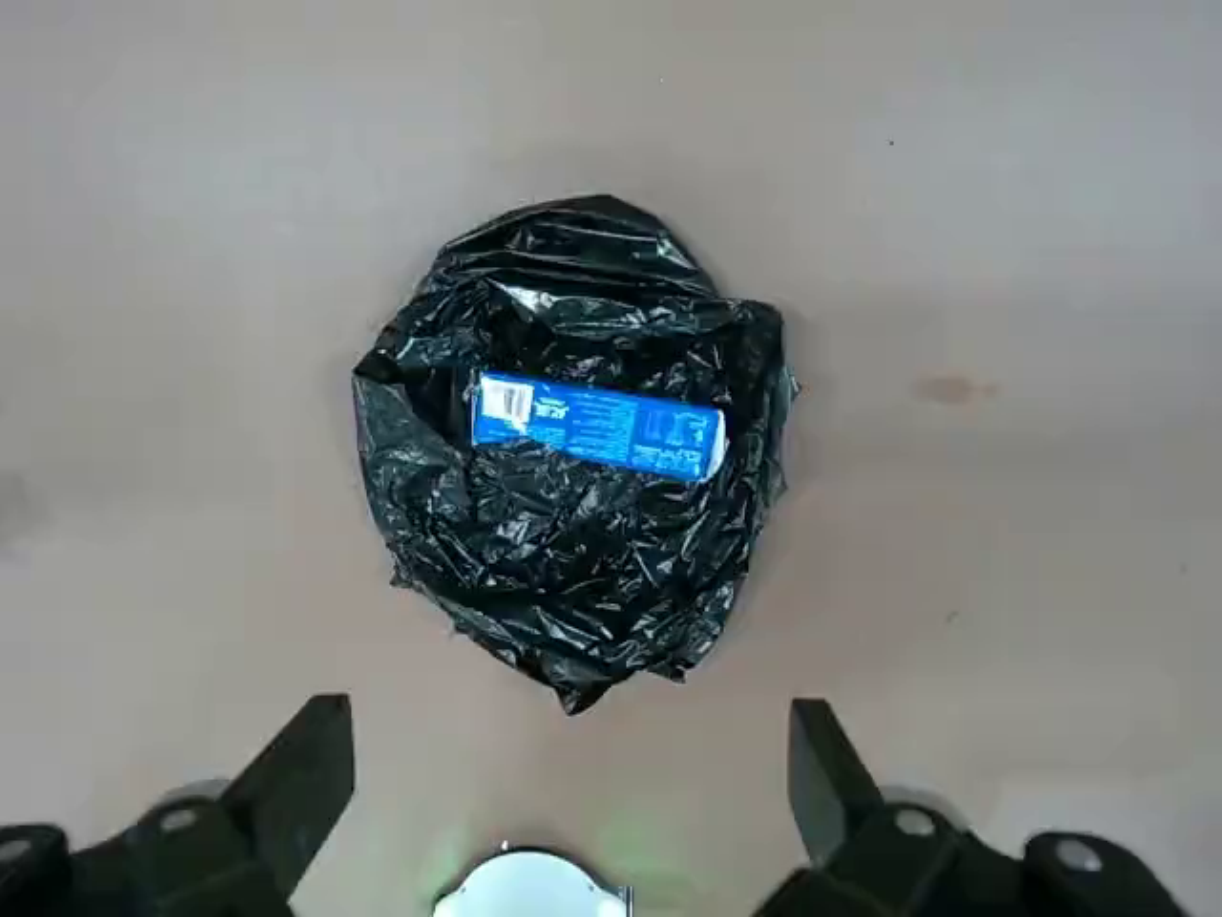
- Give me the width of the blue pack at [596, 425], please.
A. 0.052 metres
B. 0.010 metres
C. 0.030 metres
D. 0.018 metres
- A.
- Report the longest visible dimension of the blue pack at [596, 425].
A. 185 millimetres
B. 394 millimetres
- A.
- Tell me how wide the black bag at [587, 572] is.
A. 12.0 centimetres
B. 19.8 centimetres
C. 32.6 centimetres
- C.
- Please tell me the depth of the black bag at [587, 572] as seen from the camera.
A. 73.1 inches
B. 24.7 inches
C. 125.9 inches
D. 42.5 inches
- B.
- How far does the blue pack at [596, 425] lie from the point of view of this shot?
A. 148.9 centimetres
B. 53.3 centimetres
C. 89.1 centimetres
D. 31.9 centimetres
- B.
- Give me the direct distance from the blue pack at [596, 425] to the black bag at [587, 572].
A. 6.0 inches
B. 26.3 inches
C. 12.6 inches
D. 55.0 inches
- A.
